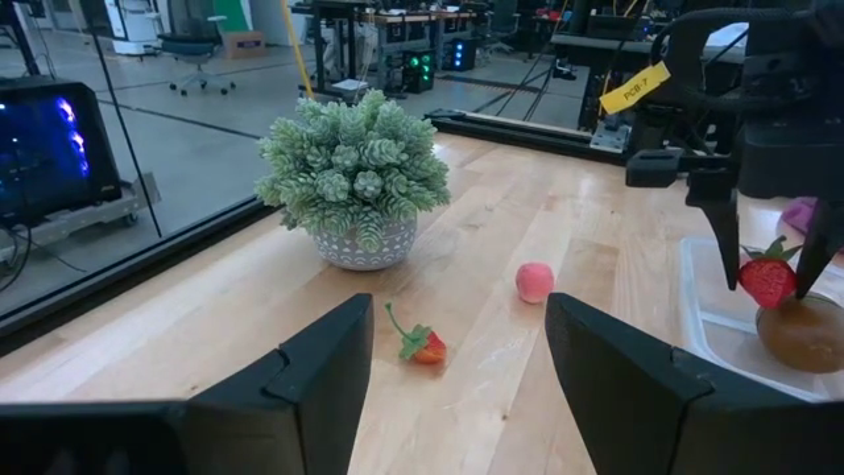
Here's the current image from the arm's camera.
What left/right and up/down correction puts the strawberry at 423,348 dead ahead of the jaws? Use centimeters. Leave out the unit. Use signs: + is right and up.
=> (-1, -10)
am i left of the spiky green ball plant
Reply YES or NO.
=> NO
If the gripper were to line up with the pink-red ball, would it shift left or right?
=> right
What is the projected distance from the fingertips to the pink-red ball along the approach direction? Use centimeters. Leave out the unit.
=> 21
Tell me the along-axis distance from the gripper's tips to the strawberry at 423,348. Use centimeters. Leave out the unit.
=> 14
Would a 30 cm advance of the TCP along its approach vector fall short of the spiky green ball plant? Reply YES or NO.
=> NO
